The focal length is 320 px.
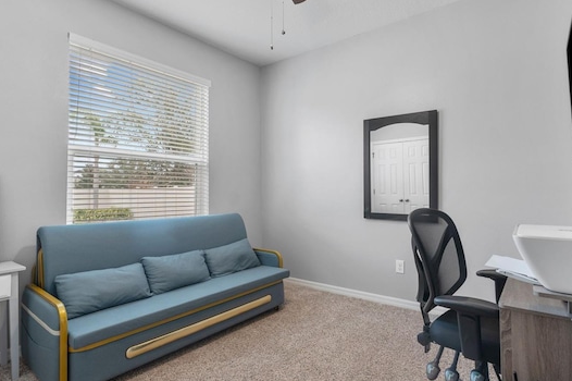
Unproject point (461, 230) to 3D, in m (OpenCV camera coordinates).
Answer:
(1.52, 0.35, 2.84)

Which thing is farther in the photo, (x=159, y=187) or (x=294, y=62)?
(x=294, y=62)

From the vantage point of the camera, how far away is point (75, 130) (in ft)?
8.28

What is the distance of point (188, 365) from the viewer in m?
2.09

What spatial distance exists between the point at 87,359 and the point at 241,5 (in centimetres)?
288

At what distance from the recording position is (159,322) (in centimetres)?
207

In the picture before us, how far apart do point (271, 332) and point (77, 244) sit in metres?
1.61

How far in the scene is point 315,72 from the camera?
149 inches

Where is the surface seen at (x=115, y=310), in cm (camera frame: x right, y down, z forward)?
(-111, 78, 205)

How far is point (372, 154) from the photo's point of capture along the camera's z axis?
334 centimetres

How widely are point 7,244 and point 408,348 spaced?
9.57 ft

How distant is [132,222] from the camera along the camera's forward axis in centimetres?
264

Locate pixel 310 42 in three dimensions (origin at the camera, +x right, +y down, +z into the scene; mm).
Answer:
(266, -1629, 3614)

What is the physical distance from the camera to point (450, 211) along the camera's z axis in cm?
289

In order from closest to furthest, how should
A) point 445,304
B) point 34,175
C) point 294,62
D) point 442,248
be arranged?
point 445,304
point 442,248
point 34,175
point 294,62

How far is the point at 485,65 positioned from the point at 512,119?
503 millimetres

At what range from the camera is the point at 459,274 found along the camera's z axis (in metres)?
1.79

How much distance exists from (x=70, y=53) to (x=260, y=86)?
7.45ft

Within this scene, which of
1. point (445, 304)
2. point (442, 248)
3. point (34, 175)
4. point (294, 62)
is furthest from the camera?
point (294, 62)

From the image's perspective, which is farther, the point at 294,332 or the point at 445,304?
the point at 294,332

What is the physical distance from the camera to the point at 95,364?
1751 mm

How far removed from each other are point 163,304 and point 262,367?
0.79 metres

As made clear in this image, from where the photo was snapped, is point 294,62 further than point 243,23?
Yes
